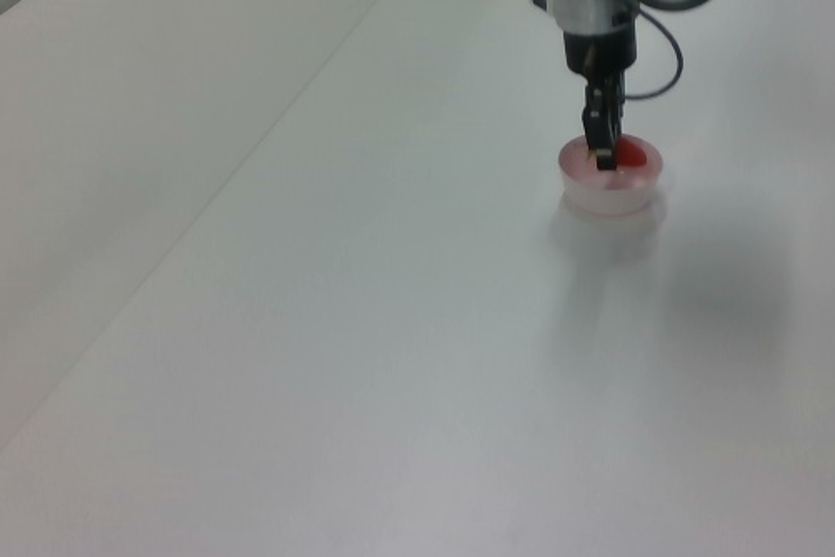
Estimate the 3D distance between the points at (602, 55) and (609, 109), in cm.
6.9
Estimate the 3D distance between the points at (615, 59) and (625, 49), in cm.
1.4
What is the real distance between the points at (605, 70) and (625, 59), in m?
0.024
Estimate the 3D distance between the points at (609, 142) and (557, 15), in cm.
14.6
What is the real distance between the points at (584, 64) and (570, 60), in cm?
2.0
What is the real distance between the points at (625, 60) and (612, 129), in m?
0.082
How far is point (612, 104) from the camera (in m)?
1.099
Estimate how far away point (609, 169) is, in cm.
113.1
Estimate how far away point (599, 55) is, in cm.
105.0
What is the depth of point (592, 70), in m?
1.062
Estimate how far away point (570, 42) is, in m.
1.062
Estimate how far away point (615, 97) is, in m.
1.090
